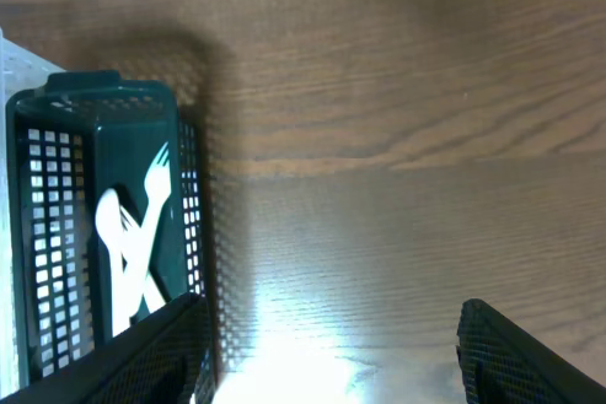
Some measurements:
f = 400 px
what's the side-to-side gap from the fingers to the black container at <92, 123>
Just about 217 mm left.

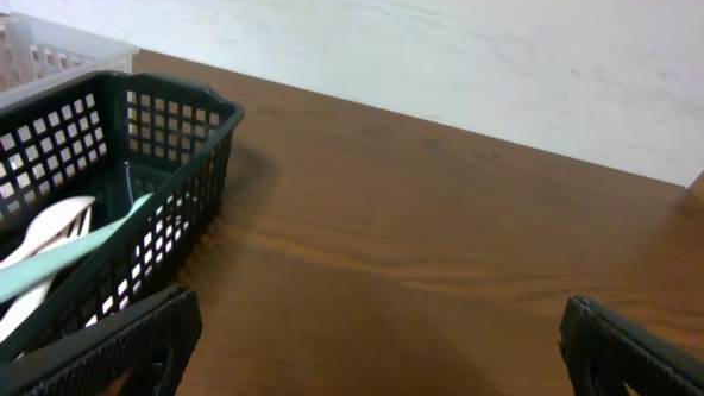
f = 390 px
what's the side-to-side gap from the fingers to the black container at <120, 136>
Just about 228 mm left.

